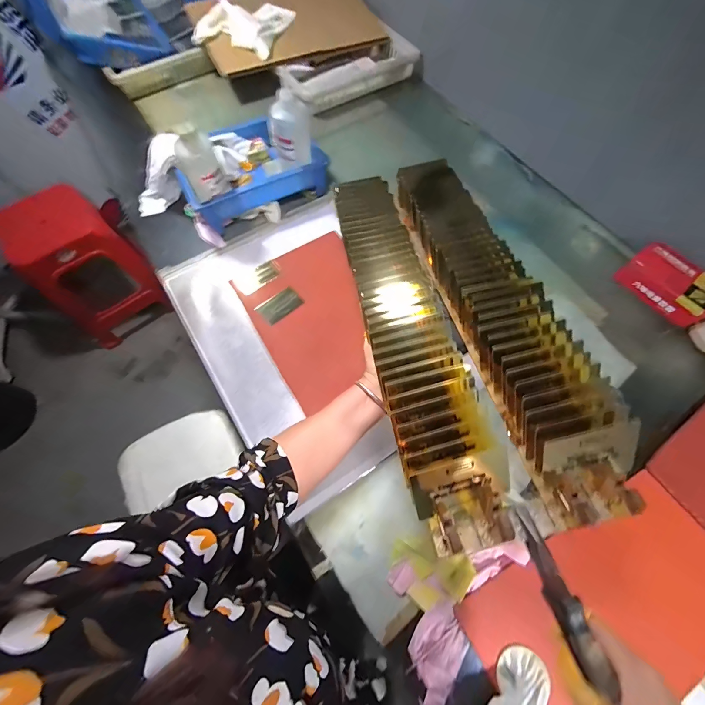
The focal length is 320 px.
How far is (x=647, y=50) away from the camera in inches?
39.56

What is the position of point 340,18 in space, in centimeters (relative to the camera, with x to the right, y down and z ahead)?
(-3.8, -101.1, 95.8)

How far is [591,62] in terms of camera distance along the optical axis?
109.1 centimetres

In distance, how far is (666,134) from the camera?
41.23 inches

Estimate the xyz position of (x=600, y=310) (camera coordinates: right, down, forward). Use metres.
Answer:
(0.513, -0.087, 0.655)

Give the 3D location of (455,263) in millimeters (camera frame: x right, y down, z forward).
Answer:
(126, -109, 388)

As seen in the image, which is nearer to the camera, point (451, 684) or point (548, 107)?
point (451, 684)

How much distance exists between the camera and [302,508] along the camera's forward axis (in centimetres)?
49.7

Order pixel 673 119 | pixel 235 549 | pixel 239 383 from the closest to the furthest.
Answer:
pixel 235 549 → pixel 239 383 → pixel 673 119

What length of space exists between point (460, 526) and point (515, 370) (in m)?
0.16

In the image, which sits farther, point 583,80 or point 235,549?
point 583,80

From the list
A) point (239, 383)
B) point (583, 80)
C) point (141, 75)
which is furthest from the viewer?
point (583, 80)

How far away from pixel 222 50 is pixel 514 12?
99.5cm

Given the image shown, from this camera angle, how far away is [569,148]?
123.4 cm

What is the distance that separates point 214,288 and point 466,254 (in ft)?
1.64

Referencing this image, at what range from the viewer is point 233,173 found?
2.286ft

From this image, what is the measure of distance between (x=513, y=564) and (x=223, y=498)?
0.42m

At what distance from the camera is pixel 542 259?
2.297 ft

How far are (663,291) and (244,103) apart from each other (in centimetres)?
116.9

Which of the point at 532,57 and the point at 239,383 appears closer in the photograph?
the point at 239,383

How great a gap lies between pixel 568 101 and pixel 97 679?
174.7 cm

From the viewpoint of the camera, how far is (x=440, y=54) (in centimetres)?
118.5

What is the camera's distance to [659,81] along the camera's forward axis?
1.02 m
